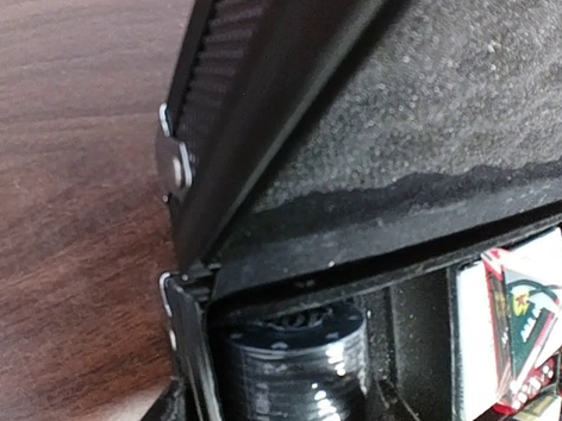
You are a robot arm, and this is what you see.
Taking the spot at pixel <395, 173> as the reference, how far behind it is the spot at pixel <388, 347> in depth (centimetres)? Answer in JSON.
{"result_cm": 4.2}
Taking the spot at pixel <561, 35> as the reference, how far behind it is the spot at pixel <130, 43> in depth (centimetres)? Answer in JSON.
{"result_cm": 4.5}
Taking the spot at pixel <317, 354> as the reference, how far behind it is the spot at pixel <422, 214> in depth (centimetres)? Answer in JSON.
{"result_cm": 2.1}
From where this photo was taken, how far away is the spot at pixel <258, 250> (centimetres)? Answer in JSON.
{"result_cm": 8.5}
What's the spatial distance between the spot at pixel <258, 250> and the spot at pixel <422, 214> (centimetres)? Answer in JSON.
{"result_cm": 4.8}
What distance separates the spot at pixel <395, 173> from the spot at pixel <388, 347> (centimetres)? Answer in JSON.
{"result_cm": 7.6}
